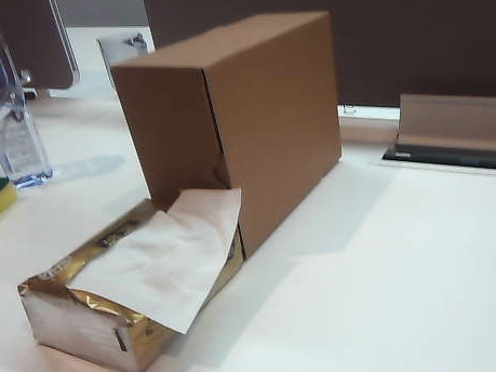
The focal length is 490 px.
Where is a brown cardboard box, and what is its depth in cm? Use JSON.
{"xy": [228, 108], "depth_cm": 38.5}
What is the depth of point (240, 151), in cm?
40.7
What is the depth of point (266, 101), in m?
0.43
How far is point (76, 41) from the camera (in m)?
1.50
